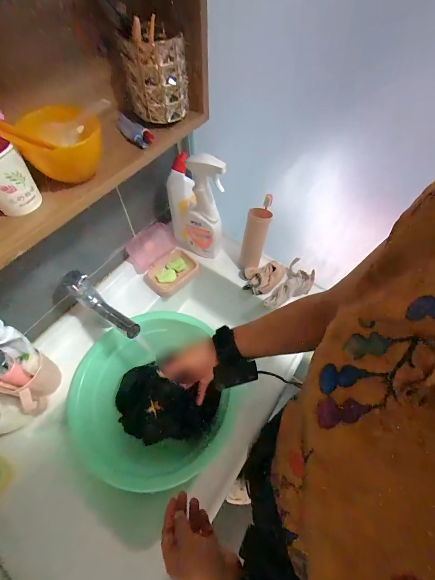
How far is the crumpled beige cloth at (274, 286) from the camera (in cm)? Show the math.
Opposite edges: (245, 291), (313, 269)
True size ≈ 18.3 cm
Size in the image = √((313 − 245)² + (291 − 269)²) = 71 px
Focal length ≈ 270 px
Depth = focal length × true size ÷ size in the image = 270 × 18.3 ÷ 71 = 69.6 cm
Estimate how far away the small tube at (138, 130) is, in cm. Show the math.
Opposite edges: (117, 121), (152, 143)
True size ≈ 6.7 cm
Size in the image = √((152 − 117)² + (143 − 121)²) = 41 px
Depth = focal length × true size ÷ size in the image = 270 × 6.7 ÷ 41 = 44.1 cm
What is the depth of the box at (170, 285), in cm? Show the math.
Opposite edges: (153, 290), (190, 256)
True size ≈ 13.4 cm
Size in the image = √((190 − 153)² + (290 − 256)²) = 50 px
Depth = focal length × true size ÷ size in the image = 270 × 13.4 ÷ 50 = 72.4 cm
